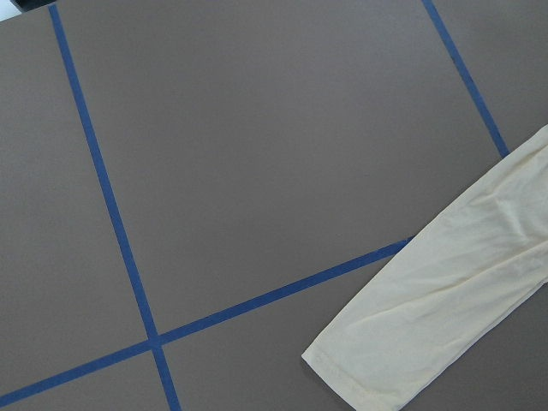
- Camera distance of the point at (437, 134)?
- 42.0 centimeters.
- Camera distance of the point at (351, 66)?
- 43.7 centimeters.
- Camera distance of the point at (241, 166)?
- 41.8 centimeters.
